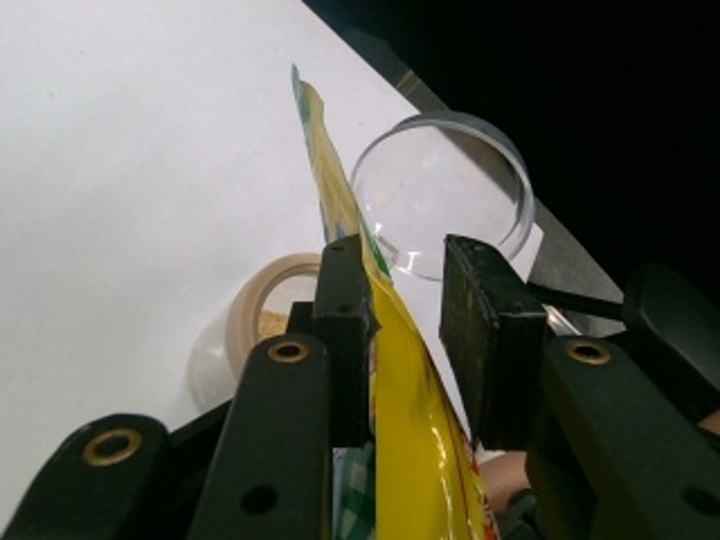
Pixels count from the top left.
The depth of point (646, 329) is 366 millimeters.
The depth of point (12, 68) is 283 millimeters.
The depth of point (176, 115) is 328 millimeters.
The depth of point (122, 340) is 261 millimeters.
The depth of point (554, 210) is 1352 millimeters.
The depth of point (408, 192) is 219 millimeters.
